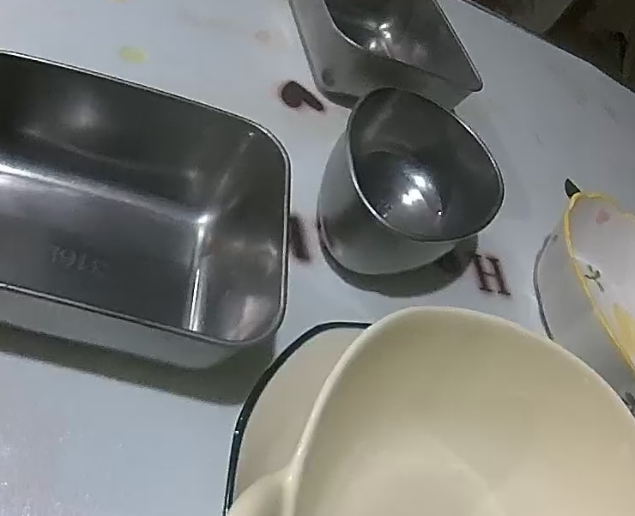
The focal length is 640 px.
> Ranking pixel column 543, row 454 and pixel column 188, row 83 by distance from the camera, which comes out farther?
pixel column 188, row 83
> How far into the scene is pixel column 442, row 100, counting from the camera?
approximately 38.0 centimeters
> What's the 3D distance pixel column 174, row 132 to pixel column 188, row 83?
approximately 8.7 centimeters
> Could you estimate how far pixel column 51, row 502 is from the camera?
approximately 17.9 centimeters
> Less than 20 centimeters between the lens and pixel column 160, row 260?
no
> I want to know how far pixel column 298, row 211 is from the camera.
approximately 30.8 centimeters
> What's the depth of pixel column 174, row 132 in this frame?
approximately 25.4 centimeters
